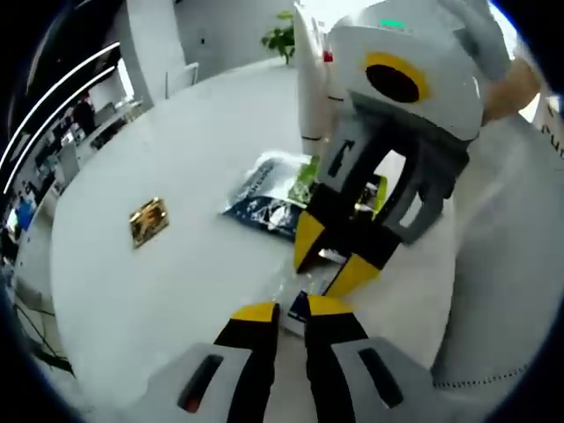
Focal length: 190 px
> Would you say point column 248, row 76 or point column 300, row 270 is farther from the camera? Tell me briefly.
It would be point column 248, row 76.
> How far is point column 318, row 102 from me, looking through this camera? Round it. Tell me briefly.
I'd say 17 cm.
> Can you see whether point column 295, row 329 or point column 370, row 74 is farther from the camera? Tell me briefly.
Point column 295, row 329 sits farther back.
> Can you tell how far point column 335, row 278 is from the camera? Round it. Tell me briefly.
Estimated at 12 cm.
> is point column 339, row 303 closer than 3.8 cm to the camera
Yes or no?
No
